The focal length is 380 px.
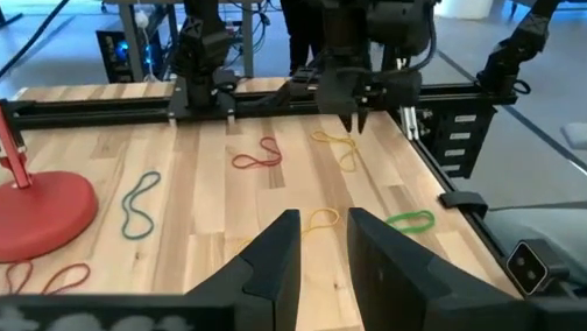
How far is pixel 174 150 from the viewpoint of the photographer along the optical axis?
63.3 centimetres

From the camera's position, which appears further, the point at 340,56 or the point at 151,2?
the point at 151,2

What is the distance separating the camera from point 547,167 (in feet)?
7.403

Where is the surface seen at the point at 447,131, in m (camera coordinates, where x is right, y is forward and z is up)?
(0.333, 0.811, 0.074)

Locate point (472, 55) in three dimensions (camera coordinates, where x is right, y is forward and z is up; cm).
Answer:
(172.9, 361.6, 106.5)

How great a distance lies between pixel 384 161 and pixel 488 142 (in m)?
2.183

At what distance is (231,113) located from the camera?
70.7 cm

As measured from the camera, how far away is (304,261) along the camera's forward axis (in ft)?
1.459

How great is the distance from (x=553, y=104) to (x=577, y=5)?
3.381 metres

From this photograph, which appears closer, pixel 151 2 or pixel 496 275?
pixel 496 275

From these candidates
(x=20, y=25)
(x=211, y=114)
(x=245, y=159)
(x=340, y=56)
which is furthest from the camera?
(x=20, y=25)

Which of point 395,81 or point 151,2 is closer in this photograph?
point 395,81

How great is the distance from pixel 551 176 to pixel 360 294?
100.89 inches

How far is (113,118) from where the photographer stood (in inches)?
27.26

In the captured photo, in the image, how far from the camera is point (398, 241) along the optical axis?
8.2cm

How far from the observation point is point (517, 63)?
0.735 meters

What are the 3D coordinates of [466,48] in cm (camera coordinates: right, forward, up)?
(174.9, 378.0, 118.4)

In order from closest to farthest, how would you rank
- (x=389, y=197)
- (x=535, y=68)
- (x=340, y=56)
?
1. (x=340, y=56)
2. (x=389, y=197)
3. (x=535, y=68)

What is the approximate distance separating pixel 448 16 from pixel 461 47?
1.108 metres

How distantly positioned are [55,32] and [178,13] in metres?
1.734

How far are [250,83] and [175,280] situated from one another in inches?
21.37

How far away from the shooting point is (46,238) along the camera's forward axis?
1.446ft

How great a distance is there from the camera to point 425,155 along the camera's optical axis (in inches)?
25.11
